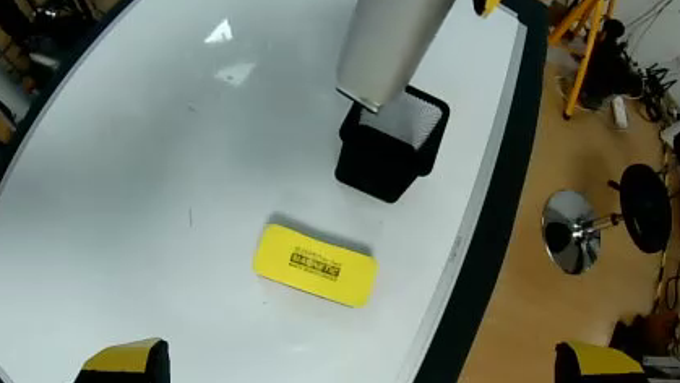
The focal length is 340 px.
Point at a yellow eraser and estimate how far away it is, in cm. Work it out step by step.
Location: (338, 273)
Endpoints: (258, 246), (370, 285)
Apparent size = sqrt((370 - 258)**2 + (285 - 246)**2) = 119 px
Actual size ~ 10.8 cm
Depth = focal length * actual size / apparent size = 340 * 10.8 / 119 = 30.9 cm
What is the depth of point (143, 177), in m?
0.32
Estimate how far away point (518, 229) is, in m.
1.27
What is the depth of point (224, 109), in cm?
36.0
